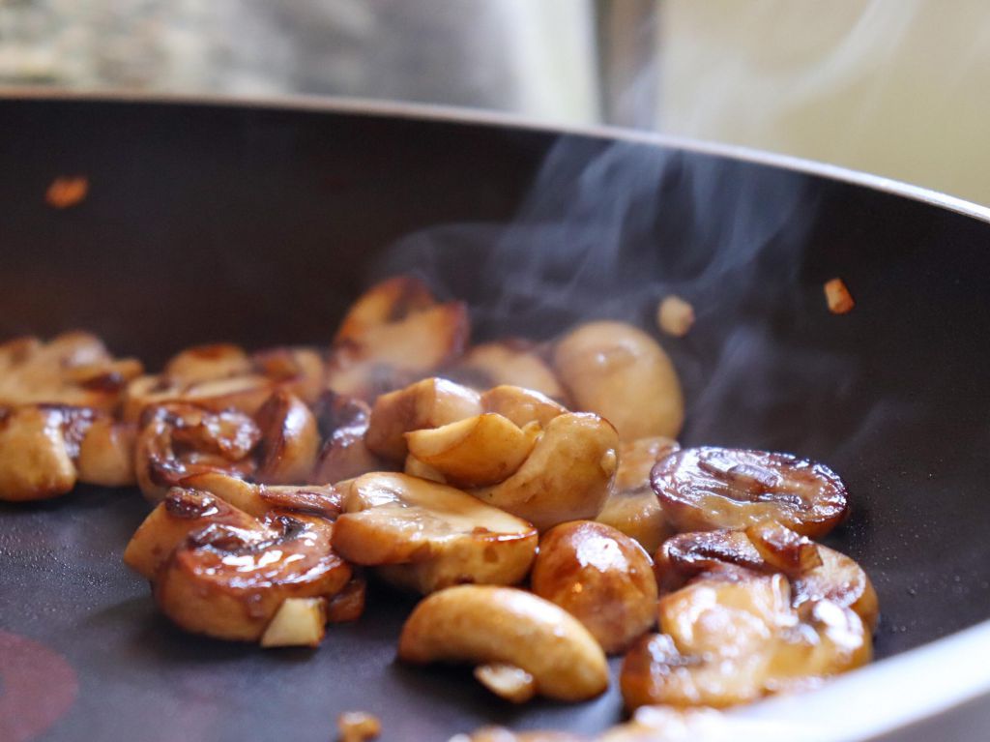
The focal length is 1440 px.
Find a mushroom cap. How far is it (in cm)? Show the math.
Pixel: (508, 638)
Endpoints: (411, 614), (607, 664)
Span in the image = √((607 - 411)² + (664 - 614)²) = 202 px
Actual span ≈ 3.3 cm
Depth = focal length · actual span / span in the image = 1440 · 3.3 / 202 = 23.5 cm
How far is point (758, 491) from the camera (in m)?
0.281
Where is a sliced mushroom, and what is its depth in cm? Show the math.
Pixel: (740, 644)
Endpoints: (623, 664), (862, 626)
Span in the image = √((862 - 623)² + (664 - 626)²) = 242 px
Actual span ≈ 3.9 cm
Depth = focal length · actual span / span in the image = 1440 · 3.9 / 242 = 23.2 cm
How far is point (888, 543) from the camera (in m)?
0.274
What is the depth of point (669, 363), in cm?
34.5
